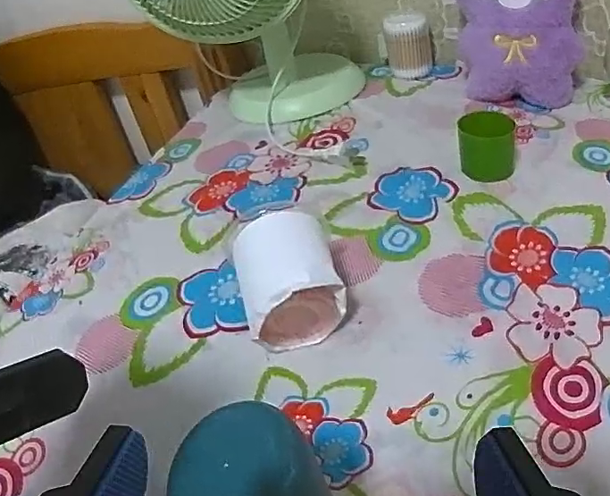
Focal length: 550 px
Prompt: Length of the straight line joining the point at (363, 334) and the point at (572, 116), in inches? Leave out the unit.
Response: 14

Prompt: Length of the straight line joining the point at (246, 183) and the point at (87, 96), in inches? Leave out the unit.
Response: 23

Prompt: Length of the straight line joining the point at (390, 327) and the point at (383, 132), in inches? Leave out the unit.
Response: 11

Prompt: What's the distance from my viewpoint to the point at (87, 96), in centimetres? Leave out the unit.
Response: 94

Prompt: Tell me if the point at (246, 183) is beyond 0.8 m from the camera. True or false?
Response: false

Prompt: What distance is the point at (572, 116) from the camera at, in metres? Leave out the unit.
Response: 0.53

